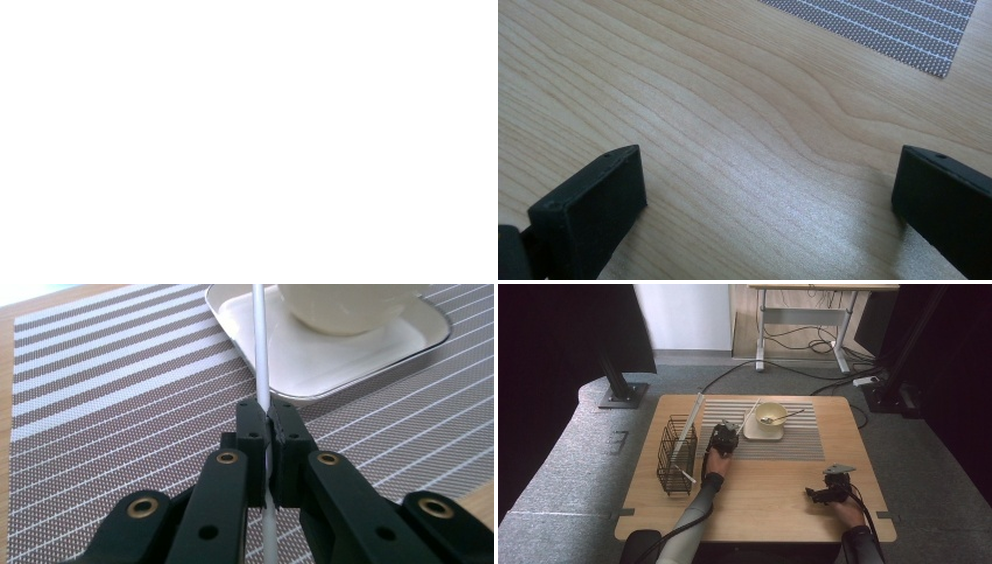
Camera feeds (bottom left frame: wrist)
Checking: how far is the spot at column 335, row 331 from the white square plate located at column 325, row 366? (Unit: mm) 30 mm
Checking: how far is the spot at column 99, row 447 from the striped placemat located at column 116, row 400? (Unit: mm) 36 mm
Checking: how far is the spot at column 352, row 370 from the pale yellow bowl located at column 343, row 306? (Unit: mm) 45 mm
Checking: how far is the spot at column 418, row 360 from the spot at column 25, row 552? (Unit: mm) 275 mm
